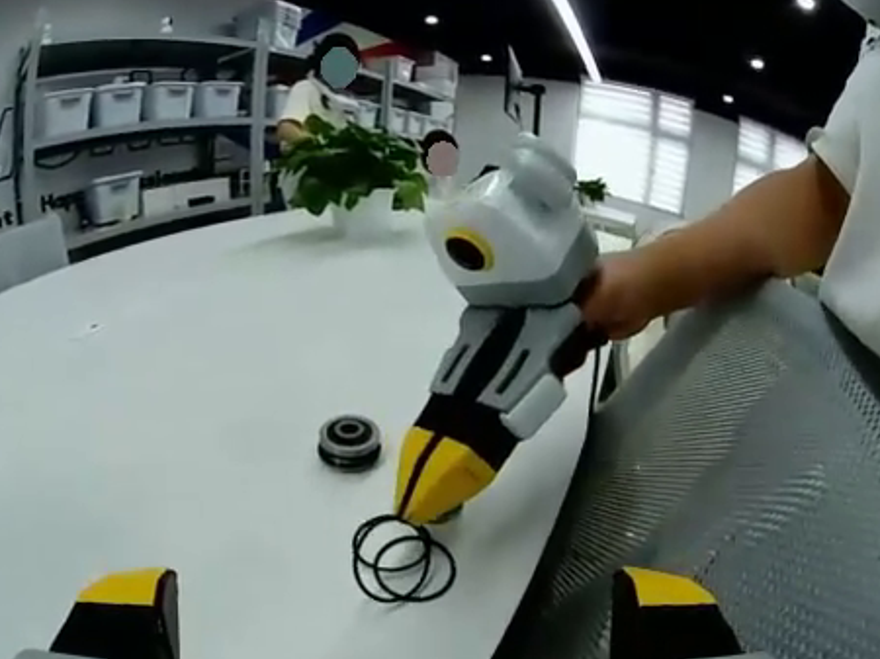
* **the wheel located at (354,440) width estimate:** 4.3 centimetres
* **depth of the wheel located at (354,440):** 27.2 centimetres
